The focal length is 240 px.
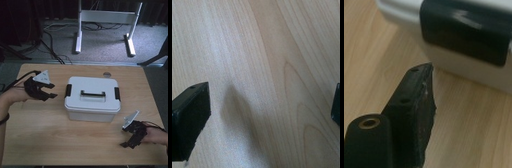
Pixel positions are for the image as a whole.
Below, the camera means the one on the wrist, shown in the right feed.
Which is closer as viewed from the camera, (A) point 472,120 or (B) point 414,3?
(B) point 414,3

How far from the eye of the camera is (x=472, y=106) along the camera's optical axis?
0.28 meters

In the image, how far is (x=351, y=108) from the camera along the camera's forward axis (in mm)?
333

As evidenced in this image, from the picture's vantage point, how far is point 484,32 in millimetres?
155

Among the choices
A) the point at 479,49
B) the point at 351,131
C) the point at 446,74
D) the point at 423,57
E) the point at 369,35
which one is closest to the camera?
the point at 351,131

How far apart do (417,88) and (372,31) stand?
1.006ft

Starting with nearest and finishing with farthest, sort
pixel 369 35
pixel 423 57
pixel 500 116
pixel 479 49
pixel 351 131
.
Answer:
pixel 351 131 < pixel 479 49 < pixel 500 116 < pixel 423 57 < pixel 369 35

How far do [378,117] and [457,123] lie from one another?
212mm

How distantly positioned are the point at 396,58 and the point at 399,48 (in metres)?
0.02

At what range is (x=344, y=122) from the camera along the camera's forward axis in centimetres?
32.8

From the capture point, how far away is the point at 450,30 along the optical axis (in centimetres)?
17.0

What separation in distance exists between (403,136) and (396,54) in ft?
0.89

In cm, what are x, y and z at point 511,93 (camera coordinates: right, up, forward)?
(9.7, -1.1, 26.6)

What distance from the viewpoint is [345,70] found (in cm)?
35.9

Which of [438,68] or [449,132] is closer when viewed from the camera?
[449,132]

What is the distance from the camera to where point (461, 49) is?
177mm

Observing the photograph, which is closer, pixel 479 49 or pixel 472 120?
pixel 479 49

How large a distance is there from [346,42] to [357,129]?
1.087ft

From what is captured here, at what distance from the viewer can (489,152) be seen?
0.26 meters

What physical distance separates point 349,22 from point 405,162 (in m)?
0.35

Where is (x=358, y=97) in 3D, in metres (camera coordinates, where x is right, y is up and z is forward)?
(-0.092, -0.018, 0.336)

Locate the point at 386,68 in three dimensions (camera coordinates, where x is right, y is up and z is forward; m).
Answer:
(-0.055, 0.022, 0.339)

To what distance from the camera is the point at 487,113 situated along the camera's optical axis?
273 millimetres
